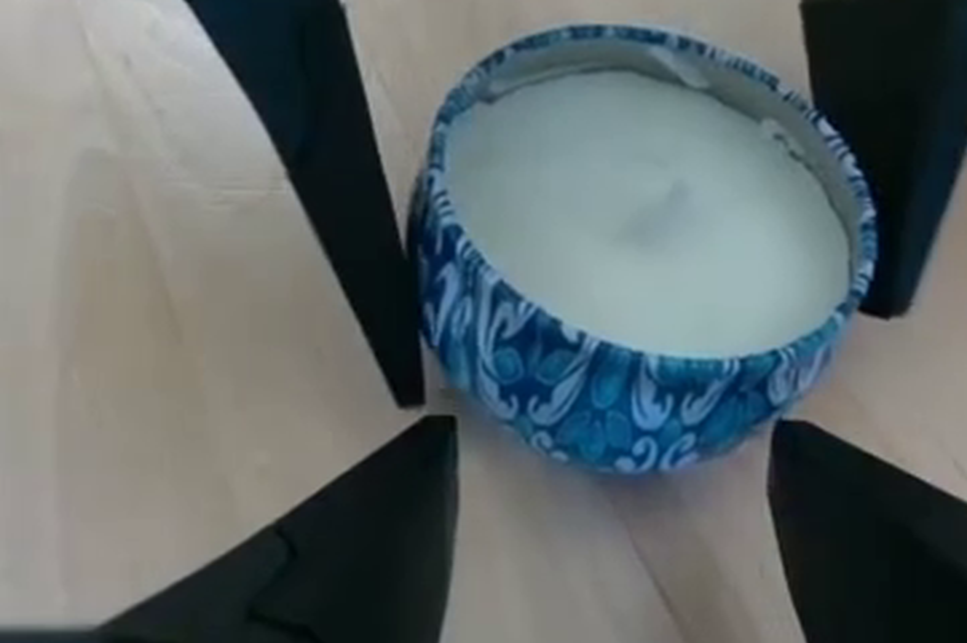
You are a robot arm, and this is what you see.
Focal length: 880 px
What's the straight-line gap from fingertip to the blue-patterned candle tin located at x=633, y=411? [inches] 0.4 in
